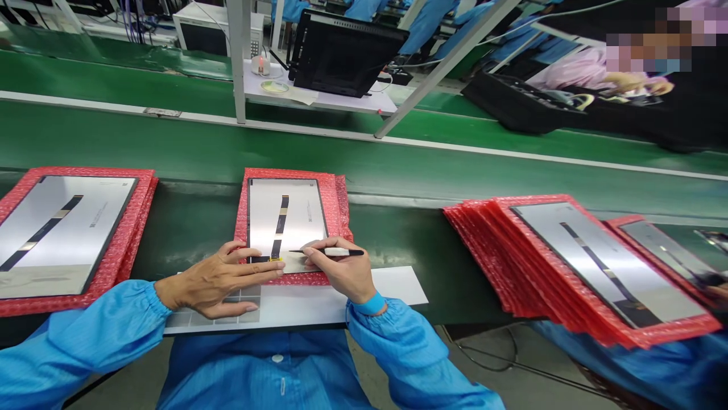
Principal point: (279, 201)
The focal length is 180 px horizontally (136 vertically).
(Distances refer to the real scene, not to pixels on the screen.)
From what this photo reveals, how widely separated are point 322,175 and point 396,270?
1.003ft

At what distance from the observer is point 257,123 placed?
0.576 meters

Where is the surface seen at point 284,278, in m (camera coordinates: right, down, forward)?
(0.009, 0.171, 0.300)

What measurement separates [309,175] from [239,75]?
354 millimetres

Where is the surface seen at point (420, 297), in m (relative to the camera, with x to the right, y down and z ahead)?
(0.274, 0.249, 0.350)

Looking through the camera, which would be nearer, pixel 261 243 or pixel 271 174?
pixel 261 243

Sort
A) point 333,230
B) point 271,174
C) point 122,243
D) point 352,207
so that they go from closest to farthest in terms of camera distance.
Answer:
1. point 122,243
2. point 333,230
3. point 271,174
4. point 352,207

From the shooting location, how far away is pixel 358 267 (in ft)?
0.832

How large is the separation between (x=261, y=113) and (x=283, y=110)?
10.1 centimetres

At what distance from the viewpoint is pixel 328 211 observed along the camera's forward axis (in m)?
0.365

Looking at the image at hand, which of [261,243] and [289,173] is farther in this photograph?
[289,173]

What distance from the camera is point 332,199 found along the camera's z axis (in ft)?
1.248

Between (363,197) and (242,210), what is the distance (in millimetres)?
306

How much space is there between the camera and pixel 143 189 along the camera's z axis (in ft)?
1.086

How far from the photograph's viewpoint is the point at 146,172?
0.348 m

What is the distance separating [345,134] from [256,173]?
1.379 ft

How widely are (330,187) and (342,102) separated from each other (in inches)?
15.13

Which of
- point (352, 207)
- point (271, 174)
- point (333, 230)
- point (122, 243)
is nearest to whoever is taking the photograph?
point (122, 243)

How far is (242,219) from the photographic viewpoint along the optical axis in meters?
0.339

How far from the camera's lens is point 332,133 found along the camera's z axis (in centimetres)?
60.3

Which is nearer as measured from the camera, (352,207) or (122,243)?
(122,243)

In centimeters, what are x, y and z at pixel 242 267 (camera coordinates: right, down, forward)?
(-5.6, 13.2, 27.2)

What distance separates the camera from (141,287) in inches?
9.99
